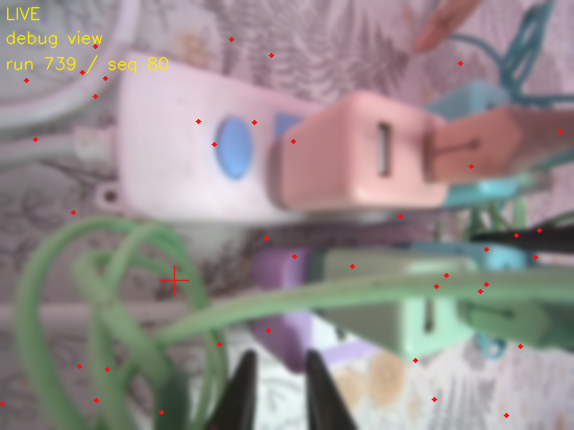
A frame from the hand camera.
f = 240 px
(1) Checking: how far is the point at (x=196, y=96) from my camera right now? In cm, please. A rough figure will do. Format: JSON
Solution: {"answer_cm": 8}
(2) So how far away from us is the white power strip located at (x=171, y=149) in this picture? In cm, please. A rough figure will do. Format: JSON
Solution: {"answer_cm": 8}
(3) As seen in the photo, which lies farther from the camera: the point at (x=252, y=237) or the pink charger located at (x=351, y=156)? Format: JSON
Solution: {"answer": "point at (x=252, y=237)"}
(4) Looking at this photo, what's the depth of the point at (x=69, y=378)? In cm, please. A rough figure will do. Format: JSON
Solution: {"answer_cm": 8}
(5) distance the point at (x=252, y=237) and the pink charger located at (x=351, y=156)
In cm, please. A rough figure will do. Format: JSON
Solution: {"answer_cm": 8}
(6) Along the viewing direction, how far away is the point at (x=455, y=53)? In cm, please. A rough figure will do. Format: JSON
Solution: {"answer_cm": 23}
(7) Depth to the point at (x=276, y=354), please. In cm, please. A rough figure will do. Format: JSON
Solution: {"answer_cm": 10}
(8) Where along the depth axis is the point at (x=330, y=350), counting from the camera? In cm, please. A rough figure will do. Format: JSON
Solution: {"answer_cm": 10}
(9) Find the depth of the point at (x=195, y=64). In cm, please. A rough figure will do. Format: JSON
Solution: {"answer_cm": 11}
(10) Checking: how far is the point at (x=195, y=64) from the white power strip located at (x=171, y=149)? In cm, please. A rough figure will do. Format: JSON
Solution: {"answer_cm": 6}
